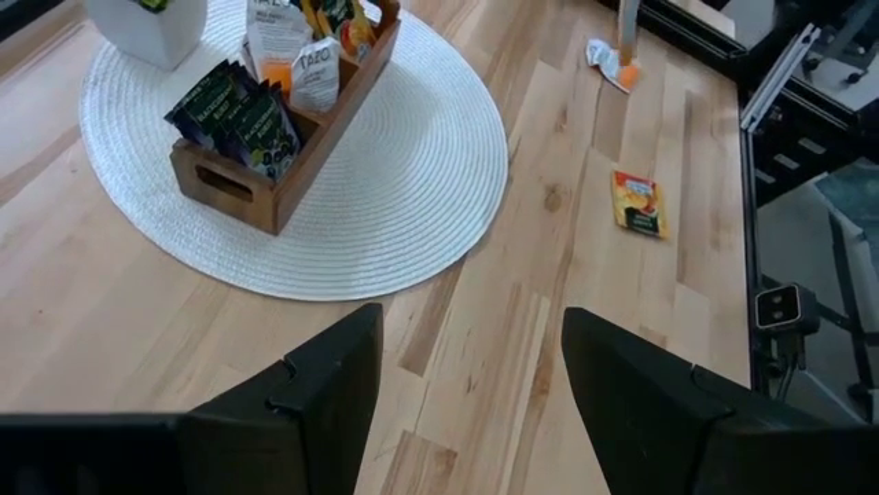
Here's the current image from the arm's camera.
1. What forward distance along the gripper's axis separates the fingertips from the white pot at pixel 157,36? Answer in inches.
Roughly 11.0 inches.
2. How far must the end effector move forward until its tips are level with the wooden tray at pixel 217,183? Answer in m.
Something like 0.217 meters.
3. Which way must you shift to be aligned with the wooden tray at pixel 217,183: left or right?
Left, that's it.
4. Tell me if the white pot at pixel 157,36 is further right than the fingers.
no
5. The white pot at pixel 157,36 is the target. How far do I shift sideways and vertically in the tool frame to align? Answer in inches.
It's 9.1 inches left and 3.8 inches up.
